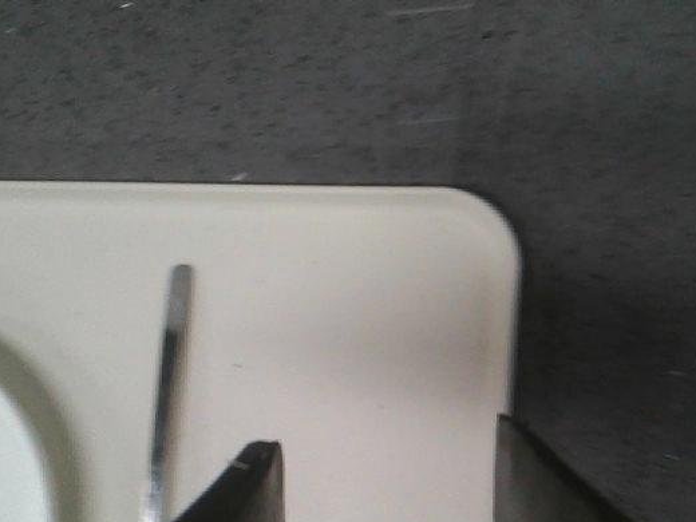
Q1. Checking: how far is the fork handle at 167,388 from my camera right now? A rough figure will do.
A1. Roughly 27 cm from the viewpoint.

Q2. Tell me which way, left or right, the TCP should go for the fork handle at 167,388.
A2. Confirmed: left.

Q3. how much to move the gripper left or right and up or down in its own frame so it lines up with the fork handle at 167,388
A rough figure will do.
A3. You'd move 9 cm left and 6 cm down.

